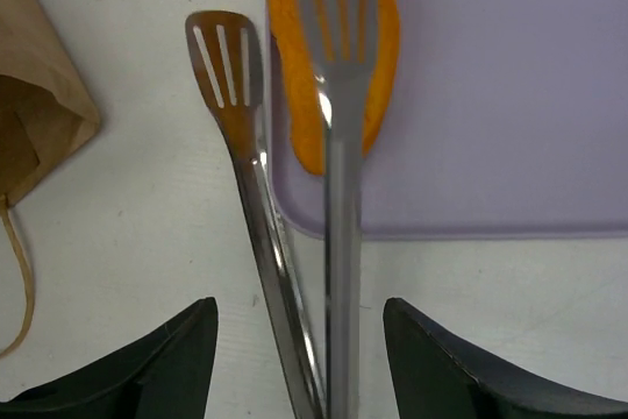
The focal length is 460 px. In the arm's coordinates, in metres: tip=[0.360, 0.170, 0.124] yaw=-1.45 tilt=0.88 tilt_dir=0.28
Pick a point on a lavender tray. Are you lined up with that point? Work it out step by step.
Lavender tray: at (525, 123)
Going straight down, the gripper lands at: (338, 264)
Gap right in the image ~ 0.099 m
Gap up in the image ~ 0.077 m
Image right, in the arm's axes = (cos(yaw), sin(yaw)) = (cos(-1.45), sin(-1.45)) = (0.121, -0.993)
Image up, in the arm's axes = (-sin(yaw), cos(yaw)) = (0.993, 0.121)
Move = gap right * image right + gap up * image up = 0.099 * (0.121, -0.993) + 0.077 * (0.993, 0.121) = (0.088, -0.089) m
Goal = tip + move = (0.360, 0.170) + (0.088, -0.089) = (0.448, 0.081) m
Length of the move = sqrt(0.088**2 + (-0.089)**2) = 0.125 m
Lined up (within 0.02 m)? 0.125 >= 0.02, so no
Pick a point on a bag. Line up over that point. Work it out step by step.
Bag: at (8, 108)
Going straight down, the gripper lands at: (338, 264)
Gap right in the image ~ -0.214 m
Gap up in the image ~ 0.098 m
Image right, in the arm's axes = (cos(yaw), sin(yaw)) = (cos(-1.45), sin(-1.45)) = (0.121, -0.993)
Image up, in the arm's axes = (-sin(yaw), cos(yaw)) = (0.993, 0.121)
Move = gap right * image right + gap up * image up = -0.214 * (0.121, -0.993) + 0.098 * (0.993, 0.121) = (0.071, 0.224) m
Goal = tip + move = (0.360, 0.170) + (0.071, 0.224) = (0.431, 0.394) m
Length of the move = sqrt(0.071**2 + 0.224**2) = 0.235 m
Lined up before the move (within 0.02 m)? 0.235 >= 0.02, so no
